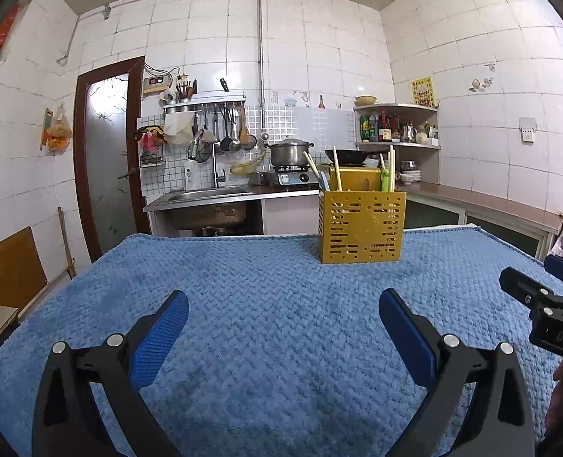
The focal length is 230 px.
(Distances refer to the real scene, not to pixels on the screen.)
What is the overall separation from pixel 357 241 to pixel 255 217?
95.2 centimetres

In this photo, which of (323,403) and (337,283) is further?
(337,283)

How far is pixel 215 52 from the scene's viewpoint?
1358mm

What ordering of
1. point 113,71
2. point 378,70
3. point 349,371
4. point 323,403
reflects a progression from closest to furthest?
point 323,403 < point 349,371 < point 113,71 < point 378,70

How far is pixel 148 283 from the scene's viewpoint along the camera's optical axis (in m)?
0.341

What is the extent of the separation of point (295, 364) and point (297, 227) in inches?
45.40

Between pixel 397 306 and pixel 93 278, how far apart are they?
47.2 cm

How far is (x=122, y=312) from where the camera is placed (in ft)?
0.841

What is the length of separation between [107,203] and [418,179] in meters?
2.589

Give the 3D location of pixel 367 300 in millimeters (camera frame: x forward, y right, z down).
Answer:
(290, 117, 98)

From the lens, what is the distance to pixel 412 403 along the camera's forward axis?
5.17 inches

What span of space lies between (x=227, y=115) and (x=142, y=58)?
36.33 inches

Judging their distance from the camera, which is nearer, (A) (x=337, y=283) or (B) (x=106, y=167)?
(A) (x=337, y=283)

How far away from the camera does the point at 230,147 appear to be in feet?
4.857

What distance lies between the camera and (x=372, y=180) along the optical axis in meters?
0.434

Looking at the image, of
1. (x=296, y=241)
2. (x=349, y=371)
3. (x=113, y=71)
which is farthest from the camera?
(x=113, y=71)

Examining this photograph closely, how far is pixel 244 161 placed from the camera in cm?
162.8

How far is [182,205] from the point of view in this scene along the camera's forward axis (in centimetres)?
106.4

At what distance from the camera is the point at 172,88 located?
1.321 metres

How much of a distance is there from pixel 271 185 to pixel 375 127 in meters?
1.068

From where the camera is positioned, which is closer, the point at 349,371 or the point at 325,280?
the point at 349,371

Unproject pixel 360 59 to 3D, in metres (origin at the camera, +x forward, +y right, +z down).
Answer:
(1.674, 0.750, -1.603)

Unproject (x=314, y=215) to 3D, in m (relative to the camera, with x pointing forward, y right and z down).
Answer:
(1.348, 0.191, -0.078)
